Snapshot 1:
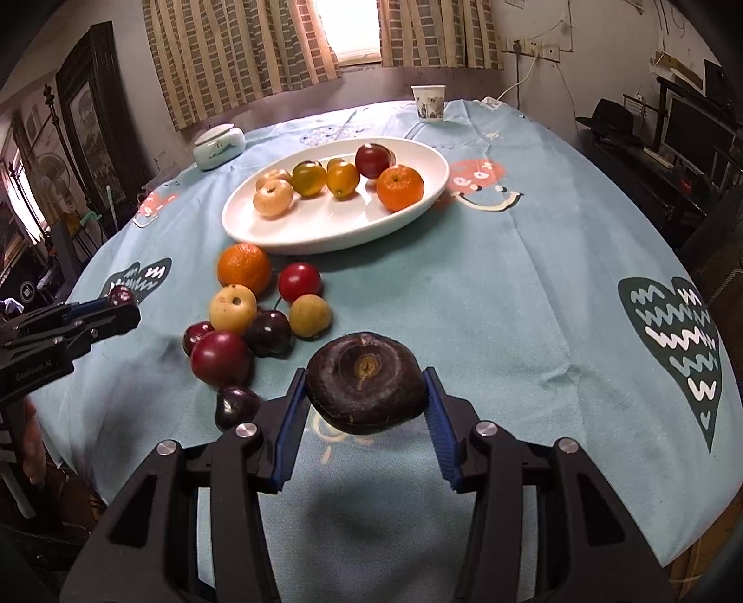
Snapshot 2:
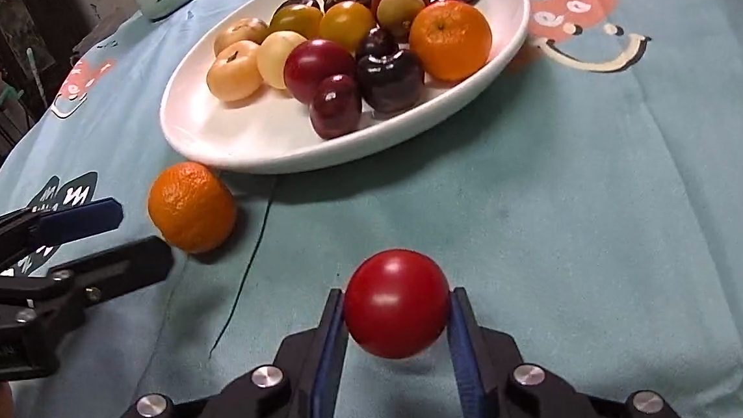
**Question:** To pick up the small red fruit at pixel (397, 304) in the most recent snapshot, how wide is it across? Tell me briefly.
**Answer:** Around 3 cm, I'd say.

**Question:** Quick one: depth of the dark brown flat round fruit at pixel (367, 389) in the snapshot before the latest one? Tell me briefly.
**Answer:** Close to 10 cm.

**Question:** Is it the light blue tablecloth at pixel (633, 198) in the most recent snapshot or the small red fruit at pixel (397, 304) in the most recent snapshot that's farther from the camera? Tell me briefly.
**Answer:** The light blue tablecloth, by depth.

